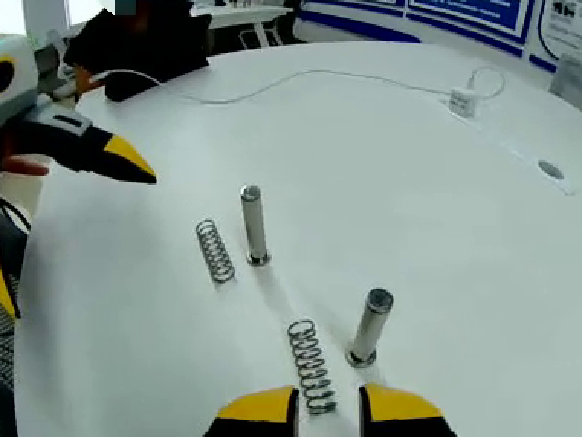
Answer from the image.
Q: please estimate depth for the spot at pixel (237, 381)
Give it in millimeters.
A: Depth: 156 millimeters.
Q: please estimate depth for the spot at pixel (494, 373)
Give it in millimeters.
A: Depth: 146 millimeters.
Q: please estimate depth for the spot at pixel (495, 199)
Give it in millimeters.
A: Depth: 271 millimeters.
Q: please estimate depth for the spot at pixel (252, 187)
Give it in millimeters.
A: Depth: 187 millimeters.
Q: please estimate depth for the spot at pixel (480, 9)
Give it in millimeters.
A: Depth: 1675 millimeters.
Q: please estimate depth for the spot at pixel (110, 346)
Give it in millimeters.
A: Depth: 170 millimeters.
